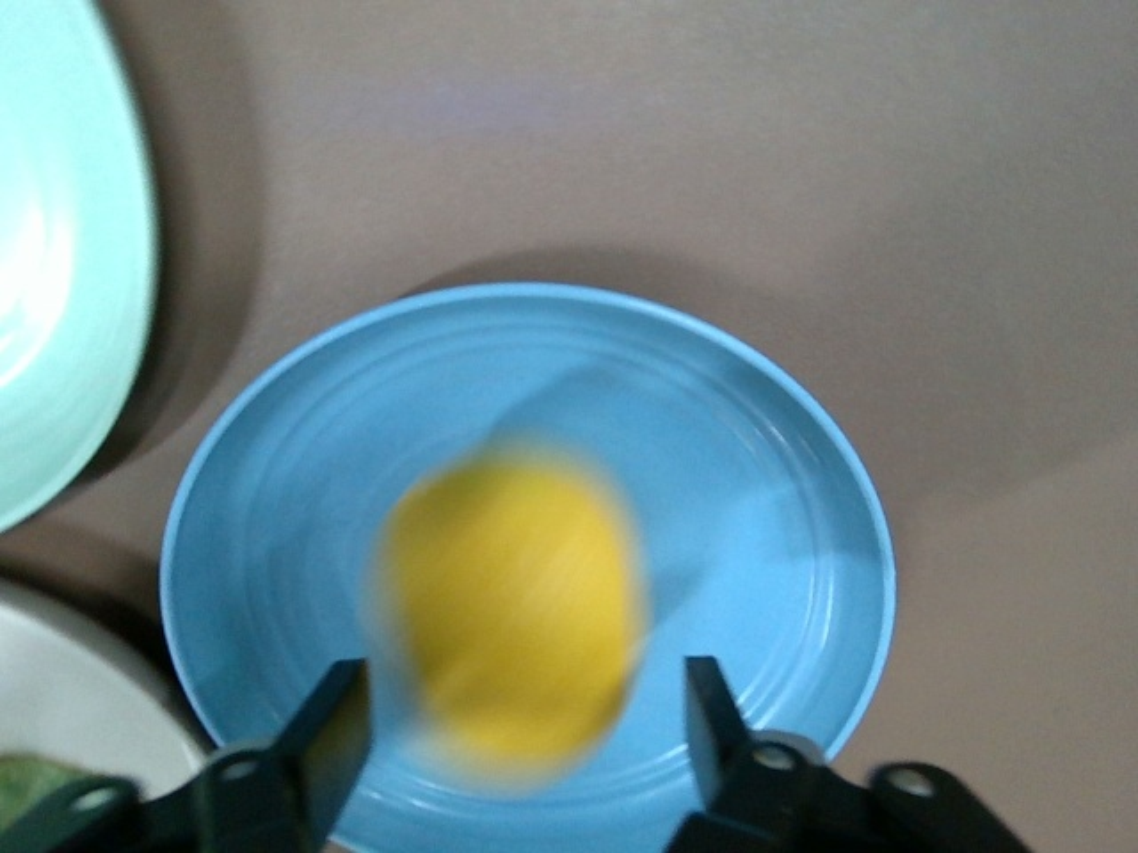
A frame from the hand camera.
the yellow lemon aperture needed ... 0.083 metres
camera range to the mint green plate located at <63, 267> ... 0.173 metres
